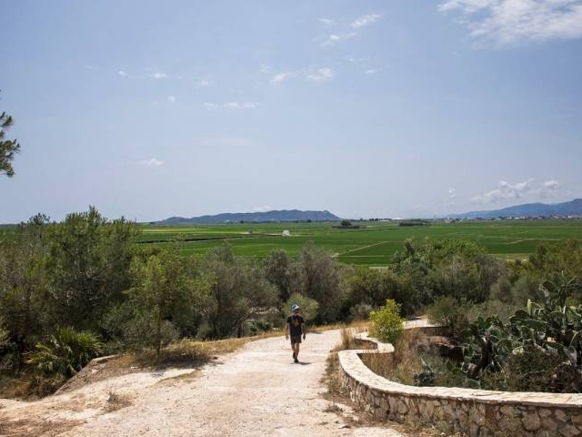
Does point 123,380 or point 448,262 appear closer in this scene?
point 123,380

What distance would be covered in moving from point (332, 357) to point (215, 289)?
55.3ft

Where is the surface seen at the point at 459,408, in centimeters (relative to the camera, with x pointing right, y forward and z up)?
(257, 706, -289)

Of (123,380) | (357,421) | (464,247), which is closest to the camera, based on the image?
(357,421)

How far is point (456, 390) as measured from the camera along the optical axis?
24.5 ft

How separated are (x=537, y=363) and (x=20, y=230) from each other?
130ft

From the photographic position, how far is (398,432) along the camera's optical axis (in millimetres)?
7399

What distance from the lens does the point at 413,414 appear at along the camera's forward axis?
768 centimetres

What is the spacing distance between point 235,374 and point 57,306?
37.9 ft

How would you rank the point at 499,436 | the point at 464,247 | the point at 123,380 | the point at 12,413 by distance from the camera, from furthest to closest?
the point at 464,247 > the point at 123,380 > the point at 12,413 > the point at 499,436

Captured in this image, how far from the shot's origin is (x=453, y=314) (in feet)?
65.6

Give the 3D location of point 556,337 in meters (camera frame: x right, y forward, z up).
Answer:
(5.39, 9.37, -2.41)

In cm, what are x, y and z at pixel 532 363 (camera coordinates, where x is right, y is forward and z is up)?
(451, 861, -271)

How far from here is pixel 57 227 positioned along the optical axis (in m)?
21.2

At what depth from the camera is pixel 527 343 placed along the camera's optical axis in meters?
9.13

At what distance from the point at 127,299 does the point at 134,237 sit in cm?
351

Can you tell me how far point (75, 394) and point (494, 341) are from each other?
9.78m

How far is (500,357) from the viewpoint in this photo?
925 cm

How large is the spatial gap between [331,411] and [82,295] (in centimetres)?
1518

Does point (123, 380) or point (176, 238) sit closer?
point (123, 380)

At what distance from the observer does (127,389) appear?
37.3 feet

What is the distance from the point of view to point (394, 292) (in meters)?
36.9

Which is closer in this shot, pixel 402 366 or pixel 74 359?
pixel 402 366
